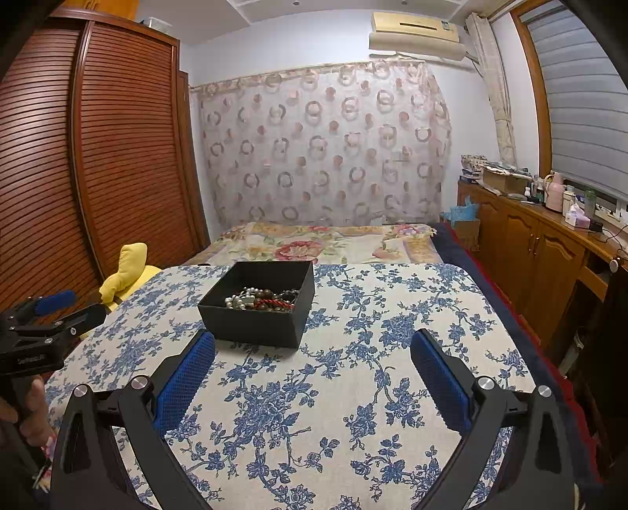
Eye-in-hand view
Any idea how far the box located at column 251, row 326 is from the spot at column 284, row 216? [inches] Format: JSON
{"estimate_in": 81.0}
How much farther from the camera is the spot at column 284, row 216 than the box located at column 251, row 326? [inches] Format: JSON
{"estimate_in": 78.0}
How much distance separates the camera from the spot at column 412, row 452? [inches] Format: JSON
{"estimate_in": 5.7}
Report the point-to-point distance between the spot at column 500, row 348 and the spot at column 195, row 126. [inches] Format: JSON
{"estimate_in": 102.9}
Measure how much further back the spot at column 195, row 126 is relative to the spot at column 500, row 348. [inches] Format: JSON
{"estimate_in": 65.8}
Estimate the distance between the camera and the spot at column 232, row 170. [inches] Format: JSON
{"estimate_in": 82.7}
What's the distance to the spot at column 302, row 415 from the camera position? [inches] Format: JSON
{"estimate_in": 7.8}
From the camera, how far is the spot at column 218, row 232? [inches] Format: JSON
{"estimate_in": 93.9}
